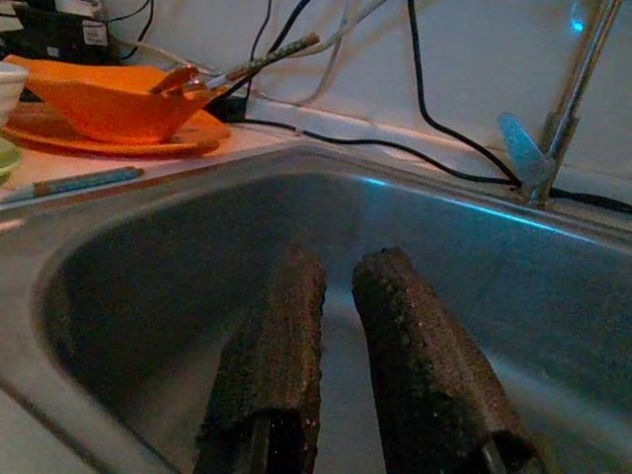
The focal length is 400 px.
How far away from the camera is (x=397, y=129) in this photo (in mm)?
501

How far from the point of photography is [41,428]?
0.388ft

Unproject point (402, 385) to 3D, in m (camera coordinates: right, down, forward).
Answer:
(0.015, 0.025, 0.065)

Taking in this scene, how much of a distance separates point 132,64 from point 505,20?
584mm

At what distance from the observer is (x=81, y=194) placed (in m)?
0.276

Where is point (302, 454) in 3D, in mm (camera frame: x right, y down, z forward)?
(-2, 34, 60)

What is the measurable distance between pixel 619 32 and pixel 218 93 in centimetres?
38.2

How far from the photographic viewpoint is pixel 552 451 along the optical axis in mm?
365

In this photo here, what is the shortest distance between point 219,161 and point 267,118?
19.3cm

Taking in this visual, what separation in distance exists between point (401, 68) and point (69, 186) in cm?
37.1

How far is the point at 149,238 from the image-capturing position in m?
0.286

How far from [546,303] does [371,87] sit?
31.5cm

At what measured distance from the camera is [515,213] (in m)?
0.382

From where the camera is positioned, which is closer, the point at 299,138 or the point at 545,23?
the point at 545,23

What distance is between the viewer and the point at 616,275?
34.5 cm

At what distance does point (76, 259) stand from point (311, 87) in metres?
0.397

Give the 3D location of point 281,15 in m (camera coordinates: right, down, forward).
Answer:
(-0.041, -0.283, 0.511)

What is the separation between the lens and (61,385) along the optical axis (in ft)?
0.453

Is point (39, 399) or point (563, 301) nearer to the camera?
point (39, 399)

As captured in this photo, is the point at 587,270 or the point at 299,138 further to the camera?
the point at 299,138

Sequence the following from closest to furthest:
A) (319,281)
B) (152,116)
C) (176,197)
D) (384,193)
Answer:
(319,281), (176,197), (152,116), (384,193)

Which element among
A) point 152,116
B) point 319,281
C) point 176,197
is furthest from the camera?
point 152,116

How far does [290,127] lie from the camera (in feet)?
1.836
